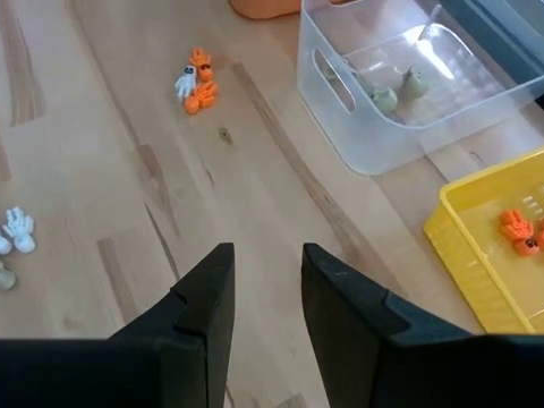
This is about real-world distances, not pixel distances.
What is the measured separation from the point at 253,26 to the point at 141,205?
0.213 m

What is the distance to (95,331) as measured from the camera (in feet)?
0.786

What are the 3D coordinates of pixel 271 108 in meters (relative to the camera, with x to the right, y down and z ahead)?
(-0.001, -0.085, 0.327)

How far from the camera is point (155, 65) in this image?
33.3cm

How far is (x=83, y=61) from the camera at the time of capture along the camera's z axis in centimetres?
32.6

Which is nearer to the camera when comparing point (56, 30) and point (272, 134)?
point (272, 134)

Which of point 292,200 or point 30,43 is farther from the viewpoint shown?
point 30,43

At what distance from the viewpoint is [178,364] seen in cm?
3.9

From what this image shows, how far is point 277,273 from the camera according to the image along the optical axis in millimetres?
270

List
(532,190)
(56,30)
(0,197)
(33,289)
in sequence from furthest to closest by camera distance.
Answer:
(56,30)
(532,190)
(0,197)
(33,289)

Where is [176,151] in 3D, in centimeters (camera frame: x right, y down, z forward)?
(-8.0, -4.4, 30.0)

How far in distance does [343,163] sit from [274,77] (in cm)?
10.5

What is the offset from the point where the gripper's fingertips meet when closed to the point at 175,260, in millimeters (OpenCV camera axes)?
(-72, 23, 155)

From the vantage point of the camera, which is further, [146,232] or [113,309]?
[146,232]

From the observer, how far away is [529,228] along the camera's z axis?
292 mm

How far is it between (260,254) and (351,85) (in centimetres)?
13.3

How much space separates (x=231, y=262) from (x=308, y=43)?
23.5cm

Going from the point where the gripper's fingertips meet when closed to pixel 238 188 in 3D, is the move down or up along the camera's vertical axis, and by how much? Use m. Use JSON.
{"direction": "up", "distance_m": 0.030}

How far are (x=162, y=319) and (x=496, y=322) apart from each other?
0.831ft

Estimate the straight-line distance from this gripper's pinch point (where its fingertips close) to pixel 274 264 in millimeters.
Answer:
165

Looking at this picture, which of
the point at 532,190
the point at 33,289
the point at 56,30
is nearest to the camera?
the point at 33,289

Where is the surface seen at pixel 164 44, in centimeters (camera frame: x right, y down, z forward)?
(-10.3, -15.2, 34.3)

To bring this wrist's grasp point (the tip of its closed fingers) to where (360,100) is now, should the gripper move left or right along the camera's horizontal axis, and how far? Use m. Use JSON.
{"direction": "right", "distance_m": 0.057}

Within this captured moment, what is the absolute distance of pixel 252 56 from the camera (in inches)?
13.72

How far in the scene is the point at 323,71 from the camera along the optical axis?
276 mm

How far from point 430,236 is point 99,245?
247mm

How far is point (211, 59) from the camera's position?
34.2cm
